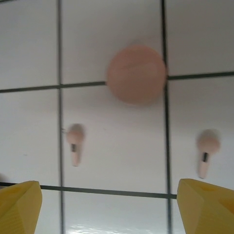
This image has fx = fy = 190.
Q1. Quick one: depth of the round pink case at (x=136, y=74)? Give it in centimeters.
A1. 16.6 cm.

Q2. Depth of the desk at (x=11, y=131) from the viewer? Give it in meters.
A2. 0.203 m.

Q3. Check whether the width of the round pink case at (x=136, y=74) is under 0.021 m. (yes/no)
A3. No.

